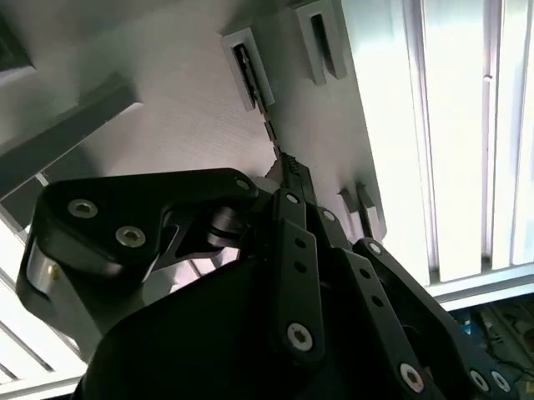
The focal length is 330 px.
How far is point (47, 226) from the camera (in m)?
0.07
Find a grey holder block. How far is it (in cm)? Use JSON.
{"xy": [321, 12], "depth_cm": 14.0}
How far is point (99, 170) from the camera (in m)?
0.20
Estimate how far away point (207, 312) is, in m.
0.07
